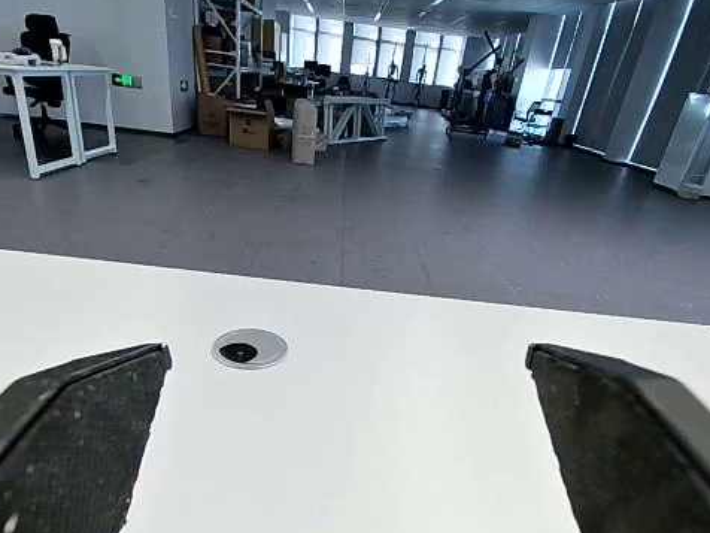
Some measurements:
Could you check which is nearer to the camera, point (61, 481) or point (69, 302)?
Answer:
point (61, 481)
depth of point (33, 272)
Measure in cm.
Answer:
42.9
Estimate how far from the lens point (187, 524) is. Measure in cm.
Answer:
20.6
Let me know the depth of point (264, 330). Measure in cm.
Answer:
37.9
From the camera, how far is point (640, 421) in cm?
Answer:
6.2
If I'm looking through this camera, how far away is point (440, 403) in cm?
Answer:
31.5
